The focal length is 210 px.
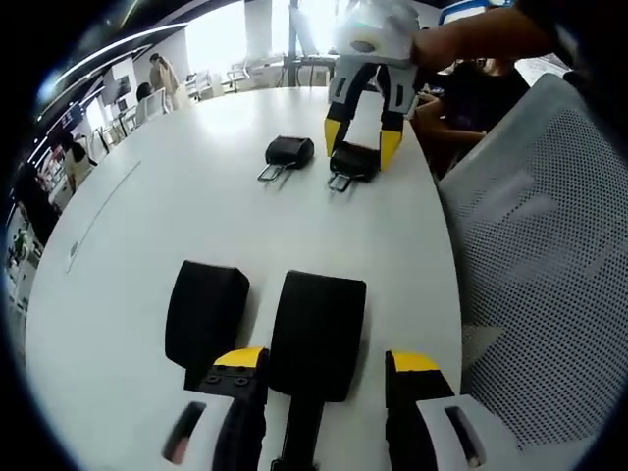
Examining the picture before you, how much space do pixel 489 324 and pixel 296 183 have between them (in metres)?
0.222

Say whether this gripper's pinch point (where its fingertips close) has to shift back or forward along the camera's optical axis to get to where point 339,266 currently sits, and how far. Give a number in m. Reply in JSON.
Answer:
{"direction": "forward", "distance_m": 0.038}

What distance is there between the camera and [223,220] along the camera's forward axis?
175 mm

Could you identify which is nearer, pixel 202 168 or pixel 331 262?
pixel 331 262

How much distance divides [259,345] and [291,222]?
10.3 centimetres

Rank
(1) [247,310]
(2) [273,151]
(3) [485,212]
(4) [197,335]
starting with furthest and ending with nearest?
1. (2) [273,151]
2. (3) [485,212]
3. (1) [247,310]
4. (4) [197,335]

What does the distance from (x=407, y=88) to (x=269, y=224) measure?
0.197 meters

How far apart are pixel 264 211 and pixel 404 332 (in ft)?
0.499

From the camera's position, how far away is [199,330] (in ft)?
0.324

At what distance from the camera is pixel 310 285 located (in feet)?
0.375

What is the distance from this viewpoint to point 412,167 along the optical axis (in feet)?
0.761

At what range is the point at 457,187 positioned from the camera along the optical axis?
19.3 centimetres

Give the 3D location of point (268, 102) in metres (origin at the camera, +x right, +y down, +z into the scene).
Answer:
(-0.130, -0.349, 0.392)

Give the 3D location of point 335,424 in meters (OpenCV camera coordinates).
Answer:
(0.007, 0.106, 0.093)

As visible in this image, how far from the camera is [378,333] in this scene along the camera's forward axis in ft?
0.416

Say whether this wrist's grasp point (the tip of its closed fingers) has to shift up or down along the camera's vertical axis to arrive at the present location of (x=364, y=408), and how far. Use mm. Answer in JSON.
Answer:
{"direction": "down", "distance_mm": 39}

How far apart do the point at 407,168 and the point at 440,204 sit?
2.58 inches

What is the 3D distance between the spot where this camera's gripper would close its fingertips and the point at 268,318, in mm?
44

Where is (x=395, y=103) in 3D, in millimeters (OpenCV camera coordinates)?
(75, -151, 167)

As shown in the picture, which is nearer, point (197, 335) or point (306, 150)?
point (197, 335)

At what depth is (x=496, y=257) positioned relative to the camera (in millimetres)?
133

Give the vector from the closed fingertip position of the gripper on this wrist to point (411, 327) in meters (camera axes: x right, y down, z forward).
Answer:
(0.058, -0.004, 0.013)

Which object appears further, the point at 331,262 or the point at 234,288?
the point at 331,262

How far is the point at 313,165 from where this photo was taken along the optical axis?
0.223 metres

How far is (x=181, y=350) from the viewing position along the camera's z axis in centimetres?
9.3

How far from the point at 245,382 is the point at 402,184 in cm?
22.3

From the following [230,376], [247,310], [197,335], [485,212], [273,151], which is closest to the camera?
[230,376]
